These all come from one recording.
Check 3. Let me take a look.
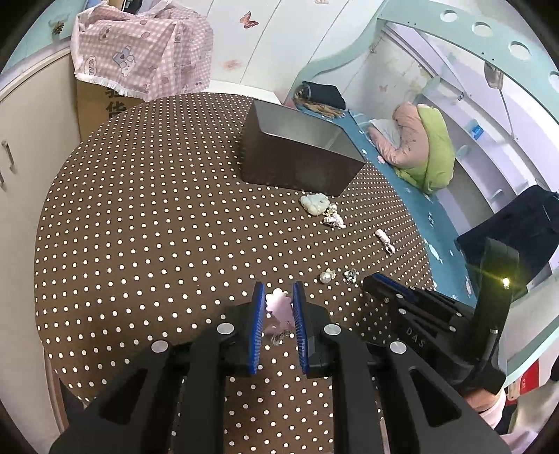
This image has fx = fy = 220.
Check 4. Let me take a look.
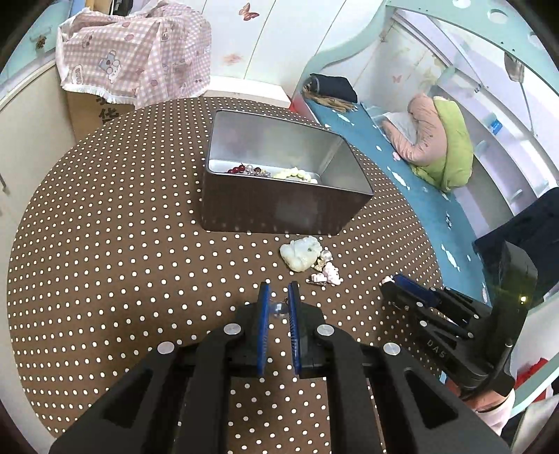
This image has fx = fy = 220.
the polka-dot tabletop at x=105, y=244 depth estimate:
14.2 cm
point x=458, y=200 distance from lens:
128.6 cm
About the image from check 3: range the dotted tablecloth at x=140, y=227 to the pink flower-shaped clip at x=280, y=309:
13.9 cm
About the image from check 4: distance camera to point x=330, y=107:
119.7 cm
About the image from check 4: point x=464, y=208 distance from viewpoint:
123.9 cm
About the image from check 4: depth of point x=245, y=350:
6.7 cm
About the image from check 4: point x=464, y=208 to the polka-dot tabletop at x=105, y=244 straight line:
195.7 cm
